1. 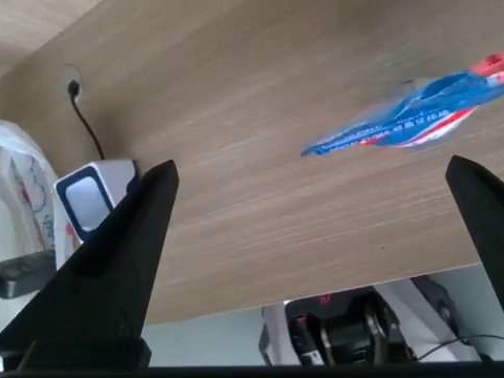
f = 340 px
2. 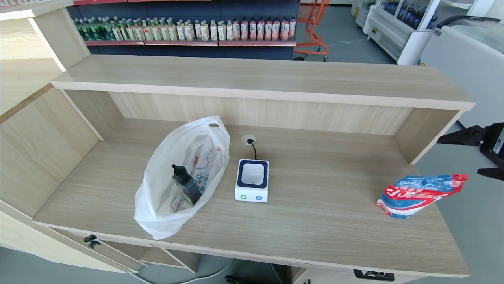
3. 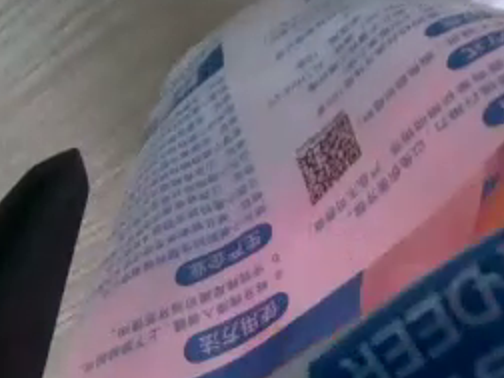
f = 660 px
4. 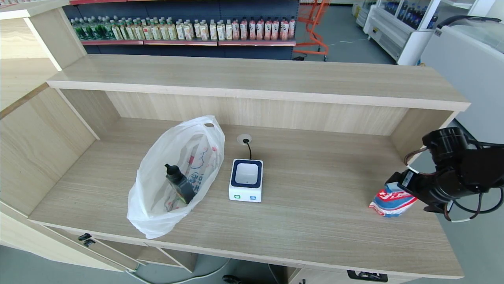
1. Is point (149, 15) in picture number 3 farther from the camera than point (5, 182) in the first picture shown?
Nope
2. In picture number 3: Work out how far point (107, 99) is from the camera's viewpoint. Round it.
Approximately 21 centimeters
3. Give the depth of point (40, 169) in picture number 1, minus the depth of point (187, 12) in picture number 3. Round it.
42 centimeters
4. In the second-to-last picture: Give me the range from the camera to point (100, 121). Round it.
Approximately 21 centimeters
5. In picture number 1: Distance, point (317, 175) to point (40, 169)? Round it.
Approximately 49 centimeters
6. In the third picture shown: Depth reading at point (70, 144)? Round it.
Approximately 22 centimeters
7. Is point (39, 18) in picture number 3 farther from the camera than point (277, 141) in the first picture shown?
Nope
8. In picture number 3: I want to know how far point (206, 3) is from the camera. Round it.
Approximately 20 centimeters
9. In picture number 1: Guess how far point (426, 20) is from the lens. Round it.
Approximately 34 centimeters
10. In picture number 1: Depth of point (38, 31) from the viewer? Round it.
Approximately 56 centimeters
